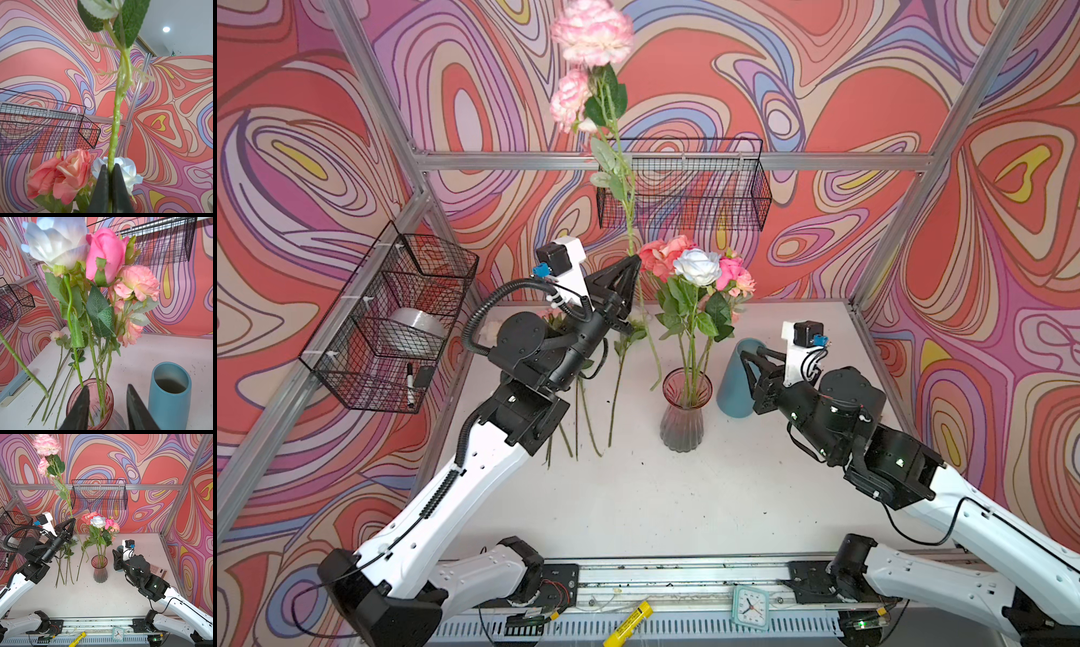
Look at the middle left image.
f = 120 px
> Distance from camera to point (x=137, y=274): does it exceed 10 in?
no
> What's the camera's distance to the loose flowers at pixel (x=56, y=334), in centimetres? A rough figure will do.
~77 cm
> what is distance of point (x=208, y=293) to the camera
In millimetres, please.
~489 mm
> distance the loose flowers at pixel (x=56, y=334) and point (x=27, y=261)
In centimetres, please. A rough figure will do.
~43 cm
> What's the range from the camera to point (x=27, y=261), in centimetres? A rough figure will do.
~70 cm
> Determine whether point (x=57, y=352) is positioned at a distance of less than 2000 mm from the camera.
yes
